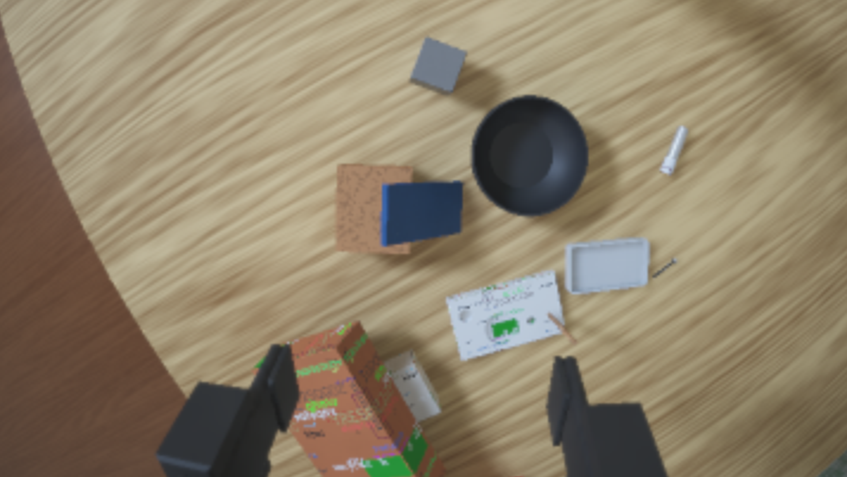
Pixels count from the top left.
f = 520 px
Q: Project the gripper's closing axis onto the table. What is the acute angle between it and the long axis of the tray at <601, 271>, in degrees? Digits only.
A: 4
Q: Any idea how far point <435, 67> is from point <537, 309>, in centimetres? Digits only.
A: 21
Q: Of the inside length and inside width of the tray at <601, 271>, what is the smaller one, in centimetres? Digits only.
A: 4
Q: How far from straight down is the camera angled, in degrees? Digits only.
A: 11
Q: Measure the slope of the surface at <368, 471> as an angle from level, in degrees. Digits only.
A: 23
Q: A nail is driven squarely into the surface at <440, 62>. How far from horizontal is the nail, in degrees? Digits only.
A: 90
